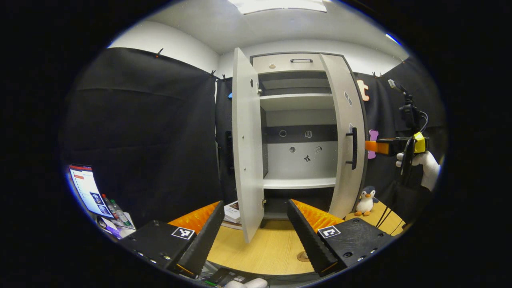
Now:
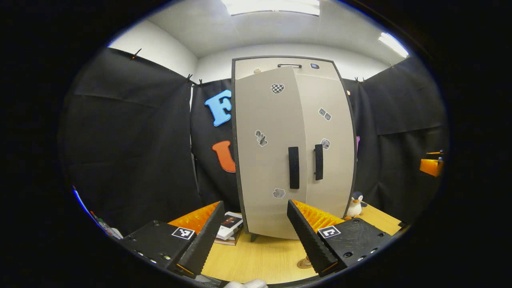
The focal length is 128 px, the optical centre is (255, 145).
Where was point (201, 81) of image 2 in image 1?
[224, 76]
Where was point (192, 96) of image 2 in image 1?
[217, 89]
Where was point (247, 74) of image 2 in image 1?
[263, 69]
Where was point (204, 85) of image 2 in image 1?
[227, 80]
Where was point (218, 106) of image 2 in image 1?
hidden
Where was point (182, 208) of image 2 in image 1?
[202, 192]
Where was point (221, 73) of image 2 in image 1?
hidden
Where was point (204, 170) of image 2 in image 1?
[227, 158]
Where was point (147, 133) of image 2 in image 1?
[174, 122]
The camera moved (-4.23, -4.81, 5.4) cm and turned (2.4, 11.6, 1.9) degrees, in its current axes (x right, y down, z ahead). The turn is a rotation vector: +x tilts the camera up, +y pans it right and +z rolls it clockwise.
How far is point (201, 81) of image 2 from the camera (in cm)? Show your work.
Same point in image 1: (224, 76)
Lens distortion: too large to triangulate
Estimated depth ≈ 105.3 cm
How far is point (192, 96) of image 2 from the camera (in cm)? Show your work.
Same point in image 1: (217, 89)
Lens distortion: too large to triangulate
Estimated depth ≈ 103.6 cm
